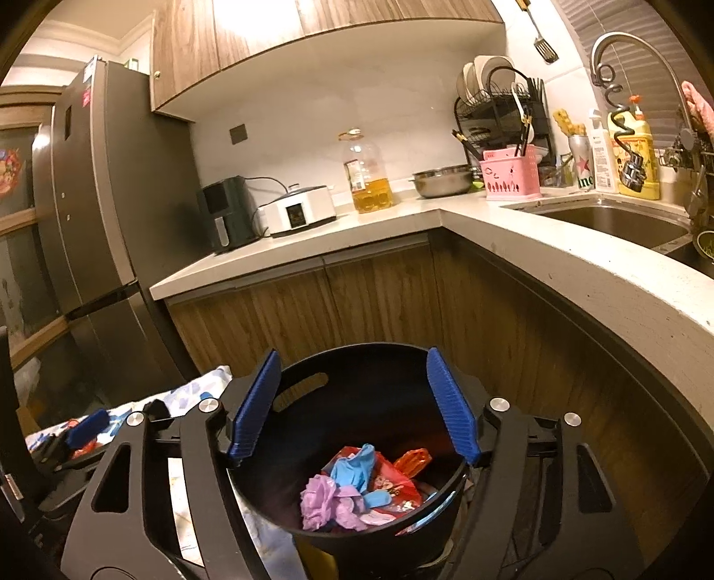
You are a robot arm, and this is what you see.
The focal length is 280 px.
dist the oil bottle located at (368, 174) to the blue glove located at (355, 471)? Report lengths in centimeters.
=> About 94.8 cm.
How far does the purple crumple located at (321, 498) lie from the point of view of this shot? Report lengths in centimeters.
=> About 25.3 cm.
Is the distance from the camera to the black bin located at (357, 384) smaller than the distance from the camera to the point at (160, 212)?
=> Yep.
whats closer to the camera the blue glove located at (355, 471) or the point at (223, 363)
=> The blue glove located at (355, 471).
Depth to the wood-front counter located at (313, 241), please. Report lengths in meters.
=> About 0.709 m.
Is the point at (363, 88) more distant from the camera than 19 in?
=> Yep.
